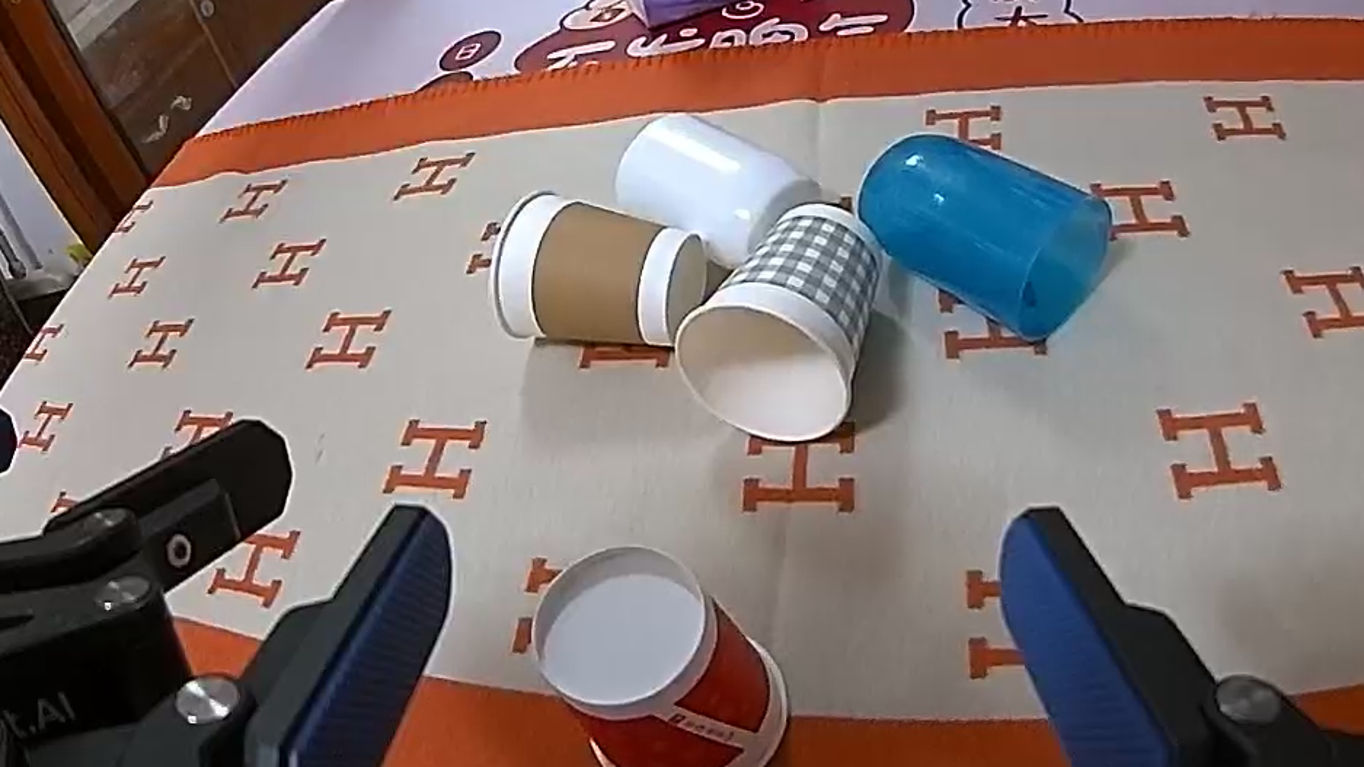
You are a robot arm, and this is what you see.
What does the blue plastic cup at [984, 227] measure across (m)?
0.065 m, roughly.

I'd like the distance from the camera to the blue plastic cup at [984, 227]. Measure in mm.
Looks like 366 mm.

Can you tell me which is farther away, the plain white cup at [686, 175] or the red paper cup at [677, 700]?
the plain white cup

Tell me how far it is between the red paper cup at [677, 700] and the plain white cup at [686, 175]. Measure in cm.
It comes to 26.7 cm.

